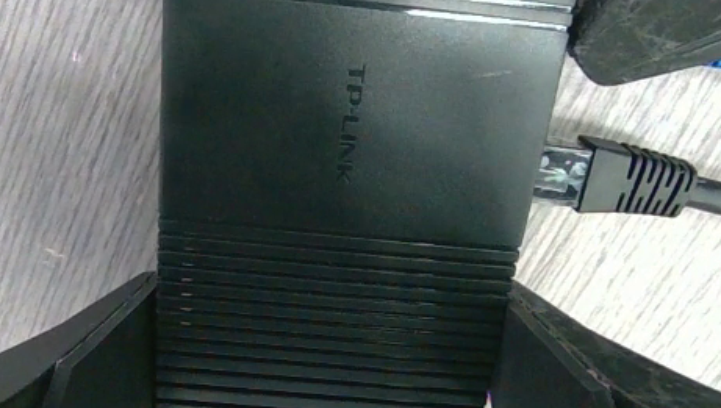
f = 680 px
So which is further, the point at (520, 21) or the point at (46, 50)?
the point at (46, 50)
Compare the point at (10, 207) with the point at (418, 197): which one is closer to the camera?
the point at (418, 197)
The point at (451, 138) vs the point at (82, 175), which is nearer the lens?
the point at (451, 138)
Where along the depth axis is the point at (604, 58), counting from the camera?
approximately 11.3 cm
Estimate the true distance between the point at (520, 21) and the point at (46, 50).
approximately 9.1 cm
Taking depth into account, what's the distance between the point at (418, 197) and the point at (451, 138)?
approximately 1.2 cm
